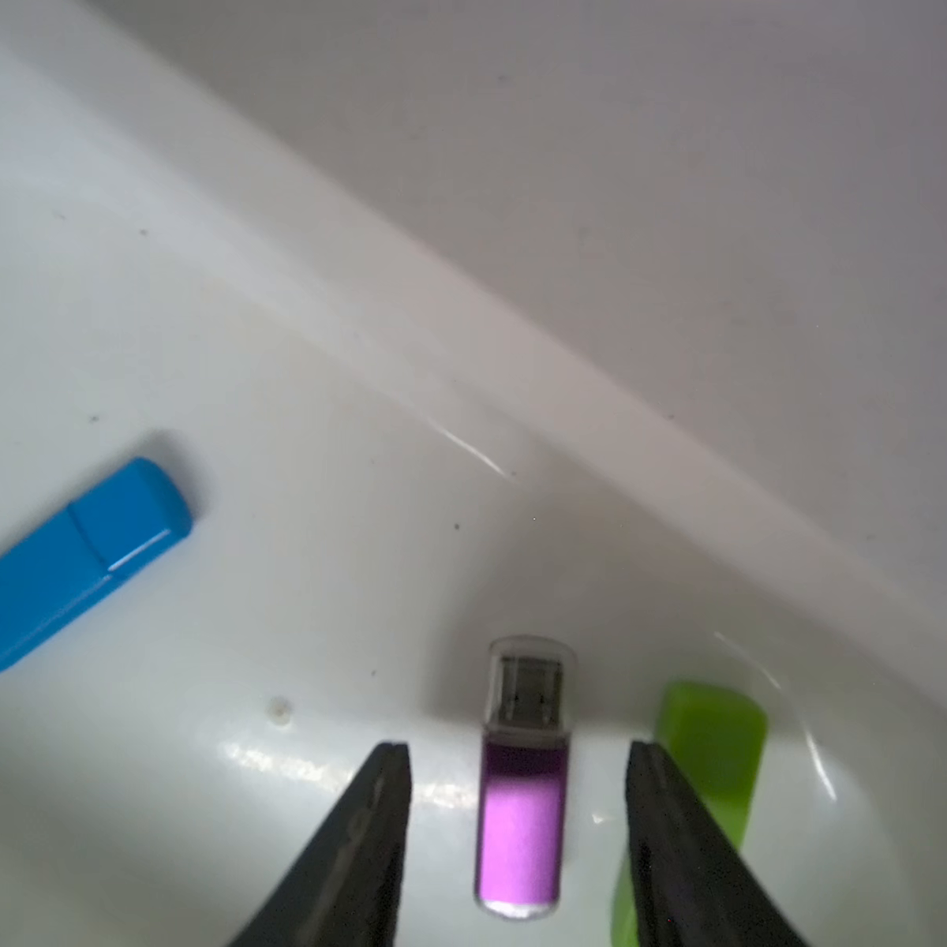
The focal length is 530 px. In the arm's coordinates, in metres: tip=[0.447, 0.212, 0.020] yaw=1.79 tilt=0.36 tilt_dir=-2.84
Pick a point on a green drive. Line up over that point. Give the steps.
Green drive: at (713, 755)
Spot straight below the gripper: (506, 750)
Gap right in the image ≈ 0.039 m
Gap up in the image ≈ 0.001 m
Image right, in the arm's axes = (cos(yaw), sin(yaw)) = (cos(1.79), sin(1.79)) = (-0.217, 0.976)
Image up, in the arm's axes = (-sin(yaw), cos(yaw)) = (-0.976, -0.217)
Move = gap right × image right + gap up × image up = 0.039 × (-0.217, 0.976) + 0.001 × (-0.976, -0.217) = (-0.009, 0.038) m
New position = tip + move = (0.447, 0.212) + (-0.009, 0.038) = (0.438, 0.250) m
Distance to move = √((-0.009)² + 0.038²) = 0.039 m
Lined up to begin with (within 0.02 m)? 0.039 ≥ 0.02, so no
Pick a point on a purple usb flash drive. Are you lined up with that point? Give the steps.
Purple usb flash drive: at (520, 821)
Spot straight below the gripper: (506, 750)
Gap right in the image ≈ 0.003 m
Gap up in the image ≈ -0.013 m
Image right, in the arm's axes = (cos(yaw), sin(yaw)) = (cos(1.79), sin(1.79)) = (-0.217, 0.976)
Image up, in the arm's axes = (-sin(yaw), cos(yaw)) = (-0.976, -0.217)
Move = gap right × image right + gap up × image up = 0.003 × (-0.217, 0.976) + (-0.013) × (-0.976, -0.217) = (0.012, 0.006) m
New position = tip + move = (0.447, 0.212) + (0.012, 0.006) = (0.459, 0.218) m
Distance to move = √(0.012² + 0.006²) = 0.013 m
Lined up (within 0.02 m)? 0.013 < 0.02, so yes
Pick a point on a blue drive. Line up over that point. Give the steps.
Blue drive: at (66, 567)
Spot straight below the gripper: (506, 750)
Gap right in the image ≈ -0.085 m
Gap up in the image ≈ 0.032 m
Image right, in the arm's axes = (cos(yaw), sin(yaw)) = (cos(1.79), sin(1.79)) = (-0.217, 0.976)
Image up, in the arm's axes = (-sin(yaw), cos(yaw)) = (-0.976, -0.217)
Move = gap right × image right + gap up × image up = -0.085 × (-0.217, 0.976) + 0.032 × (-0.976, -0.217) = (-0.013, -0.090) m
New position = tip + move = (0.447, 0.212) + (-0.013, -0.090) = (0.434, 0.122) m
Distance to move = √((-0.013)² + (-0.090)²) = 0.091 m
Lined up to begin with (within 0.02 m)? 0.091 ≥ 0.02, so no
